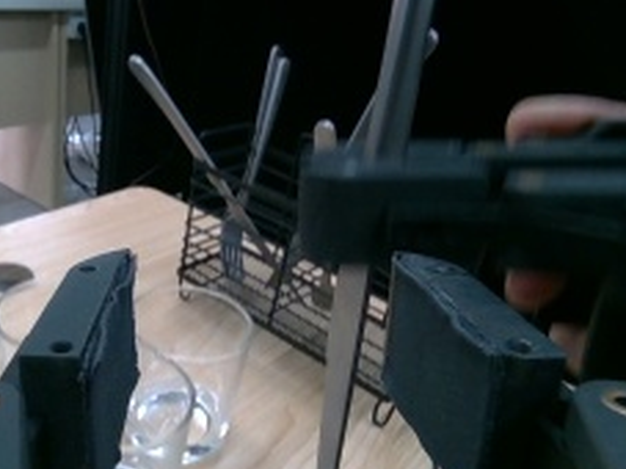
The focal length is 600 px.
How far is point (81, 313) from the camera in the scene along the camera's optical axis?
77mm

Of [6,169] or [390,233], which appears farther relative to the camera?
[6,169]

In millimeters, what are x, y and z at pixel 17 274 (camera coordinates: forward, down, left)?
(483, 34, 254)

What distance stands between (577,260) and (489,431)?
2.49 inches

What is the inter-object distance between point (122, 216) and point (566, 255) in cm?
55.4

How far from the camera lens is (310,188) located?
0.453 ft

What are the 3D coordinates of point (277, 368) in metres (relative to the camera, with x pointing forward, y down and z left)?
(0.450, 0.101, 0.028)

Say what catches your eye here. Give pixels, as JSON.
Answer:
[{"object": "glasses", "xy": [158, 417]}]

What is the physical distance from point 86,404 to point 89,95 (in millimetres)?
2084

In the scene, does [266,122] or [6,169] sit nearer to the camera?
[266,122]

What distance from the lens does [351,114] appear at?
1336 mm

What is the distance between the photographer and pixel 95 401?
7.2cm

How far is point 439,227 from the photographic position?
0.138m

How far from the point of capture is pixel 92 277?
87mm

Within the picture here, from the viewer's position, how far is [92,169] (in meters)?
2.244

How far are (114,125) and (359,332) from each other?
154.9 centimetres

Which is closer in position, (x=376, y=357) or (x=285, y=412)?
(x=285, y=412)

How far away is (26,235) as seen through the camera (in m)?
0.543
